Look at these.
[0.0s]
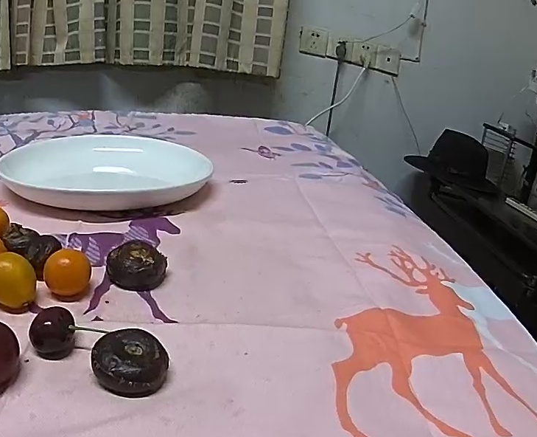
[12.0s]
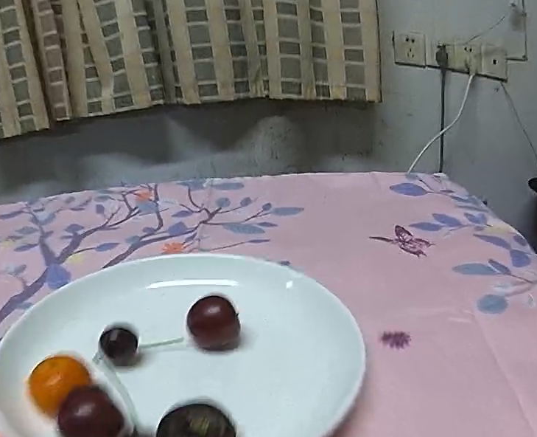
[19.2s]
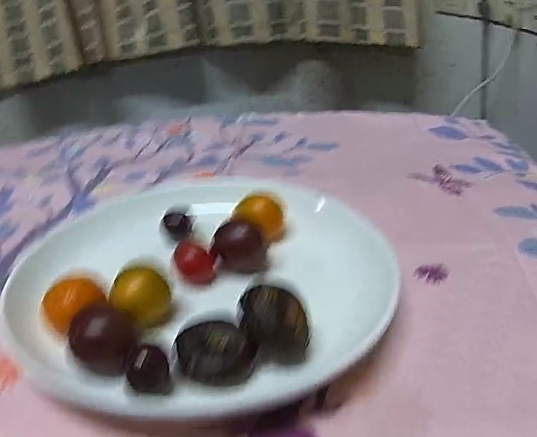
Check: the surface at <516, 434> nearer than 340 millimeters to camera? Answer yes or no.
yes
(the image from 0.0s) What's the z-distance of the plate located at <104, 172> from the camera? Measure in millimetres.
The plate located at <104, 172> sits about 564 millimeters away.
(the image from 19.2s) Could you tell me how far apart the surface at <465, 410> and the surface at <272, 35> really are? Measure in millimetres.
About 923 millimeters.
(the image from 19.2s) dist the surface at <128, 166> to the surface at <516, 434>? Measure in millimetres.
Approximately 477 millimeters.
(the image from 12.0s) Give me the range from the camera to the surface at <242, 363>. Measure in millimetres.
Somewhere near 307 millimeters.
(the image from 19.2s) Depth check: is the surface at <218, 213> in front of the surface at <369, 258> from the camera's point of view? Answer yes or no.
no
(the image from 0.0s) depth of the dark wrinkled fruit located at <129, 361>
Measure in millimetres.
The depth is 224 millimeters.
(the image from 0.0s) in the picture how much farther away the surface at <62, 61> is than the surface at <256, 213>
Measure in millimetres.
by 645 millimeters
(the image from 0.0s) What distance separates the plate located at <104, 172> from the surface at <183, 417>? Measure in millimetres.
I get 424 millimeters.
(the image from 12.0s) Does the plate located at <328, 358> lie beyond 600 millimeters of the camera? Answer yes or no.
no
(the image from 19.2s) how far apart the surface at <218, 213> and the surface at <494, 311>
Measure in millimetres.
Somewhere around 230 millimeters.
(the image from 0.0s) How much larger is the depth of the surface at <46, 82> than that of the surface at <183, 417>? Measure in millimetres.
That's about 1031 millimeters.
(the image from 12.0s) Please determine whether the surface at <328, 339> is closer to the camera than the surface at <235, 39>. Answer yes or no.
yes
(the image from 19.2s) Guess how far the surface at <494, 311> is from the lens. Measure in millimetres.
About 279 millimeters from the camera.
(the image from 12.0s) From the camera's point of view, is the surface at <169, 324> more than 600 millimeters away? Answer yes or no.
no
